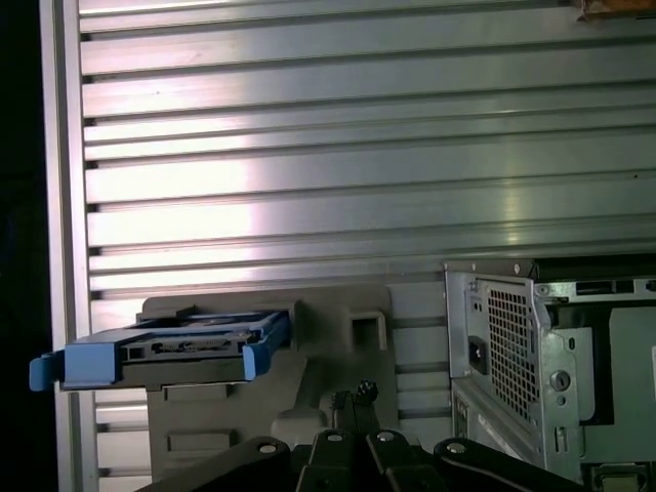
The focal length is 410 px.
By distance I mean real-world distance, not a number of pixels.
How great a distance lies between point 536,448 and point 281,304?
21.5 centimetres

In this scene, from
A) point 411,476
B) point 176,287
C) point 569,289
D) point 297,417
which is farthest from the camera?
point 176,287

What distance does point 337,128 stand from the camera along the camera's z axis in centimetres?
36.1

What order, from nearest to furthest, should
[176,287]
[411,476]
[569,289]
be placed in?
1. [411,476]
2. [569,289]
3. [176,287]

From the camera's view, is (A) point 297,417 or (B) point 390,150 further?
(B) point 390,150

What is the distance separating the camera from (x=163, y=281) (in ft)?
1.196

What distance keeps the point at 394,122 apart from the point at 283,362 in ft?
0.758

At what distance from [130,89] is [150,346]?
27.1 cm

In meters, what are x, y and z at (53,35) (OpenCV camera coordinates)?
(-0.253, -0.201, 0.373)

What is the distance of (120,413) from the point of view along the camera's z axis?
0.362 metres

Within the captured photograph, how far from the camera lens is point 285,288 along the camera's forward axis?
361mm

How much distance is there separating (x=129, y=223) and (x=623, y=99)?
454 millimetres

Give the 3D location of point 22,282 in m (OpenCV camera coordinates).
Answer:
(-0.888, 0.090, 1.170)

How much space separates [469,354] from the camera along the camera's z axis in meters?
0.327

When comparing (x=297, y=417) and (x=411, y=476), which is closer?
(x=411, y=476)

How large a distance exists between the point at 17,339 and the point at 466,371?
1302 mm

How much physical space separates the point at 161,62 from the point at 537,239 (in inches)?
14.69

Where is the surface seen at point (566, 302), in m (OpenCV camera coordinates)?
(0.112, 0.024, 0.188)

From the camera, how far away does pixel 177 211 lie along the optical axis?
0.365 m

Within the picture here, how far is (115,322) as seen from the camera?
36.5 centimetres

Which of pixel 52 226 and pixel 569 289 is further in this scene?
pixel 52 226

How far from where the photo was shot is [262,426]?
34.8cm

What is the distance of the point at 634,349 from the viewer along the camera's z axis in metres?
0.195
